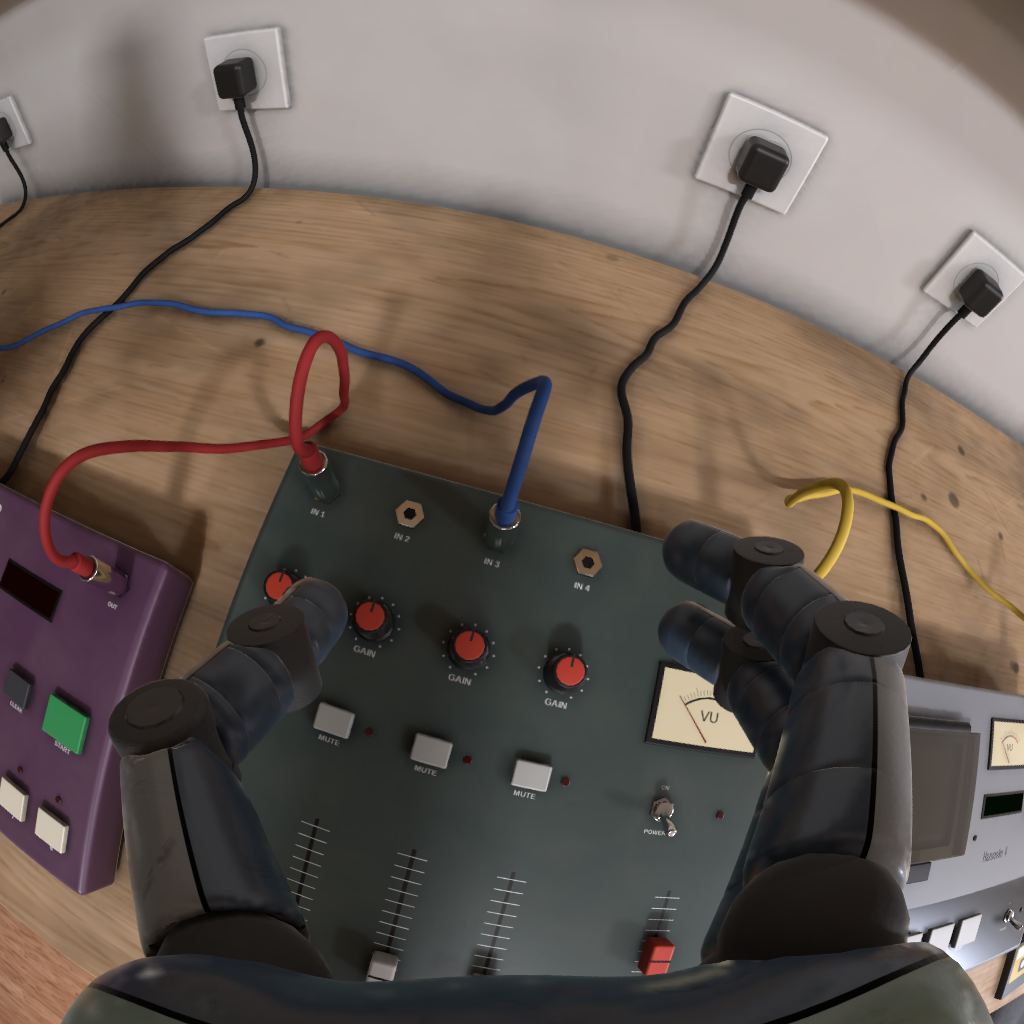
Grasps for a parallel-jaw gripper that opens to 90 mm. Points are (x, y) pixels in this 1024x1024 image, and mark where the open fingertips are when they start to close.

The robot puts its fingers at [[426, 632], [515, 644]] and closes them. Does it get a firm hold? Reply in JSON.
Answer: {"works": true}

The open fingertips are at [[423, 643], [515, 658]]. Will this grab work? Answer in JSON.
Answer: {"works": true}

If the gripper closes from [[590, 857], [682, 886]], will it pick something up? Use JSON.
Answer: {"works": false, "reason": "misses"}

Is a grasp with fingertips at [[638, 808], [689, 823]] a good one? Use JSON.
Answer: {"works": true}

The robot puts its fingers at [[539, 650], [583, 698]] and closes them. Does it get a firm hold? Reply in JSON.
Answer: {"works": true}

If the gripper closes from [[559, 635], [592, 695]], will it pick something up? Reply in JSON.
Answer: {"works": true}

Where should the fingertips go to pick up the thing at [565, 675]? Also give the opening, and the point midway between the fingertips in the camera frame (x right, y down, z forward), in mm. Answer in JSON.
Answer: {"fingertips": [[546, 633], [579, 712]], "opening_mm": 39, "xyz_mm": [22, 71, 218]}

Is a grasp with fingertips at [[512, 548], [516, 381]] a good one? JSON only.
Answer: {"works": false, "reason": "blocked"}

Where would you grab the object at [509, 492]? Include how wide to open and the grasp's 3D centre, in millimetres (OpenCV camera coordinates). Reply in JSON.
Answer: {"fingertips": [[489, 447], [556, 468]], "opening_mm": 28, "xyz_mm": [4, -22, 204]}

